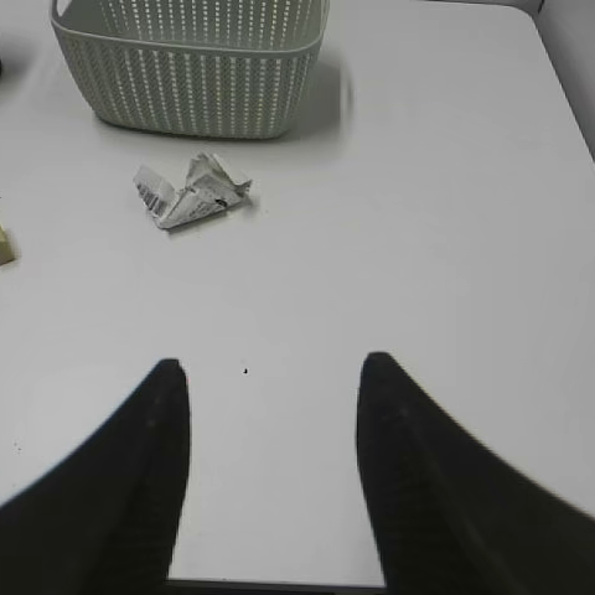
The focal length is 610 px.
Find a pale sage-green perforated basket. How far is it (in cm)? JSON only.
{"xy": [195, 74], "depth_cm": 44.4}
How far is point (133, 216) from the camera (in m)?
0.448
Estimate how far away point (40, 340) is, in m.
0.381
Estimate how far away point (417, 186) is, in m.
0.482
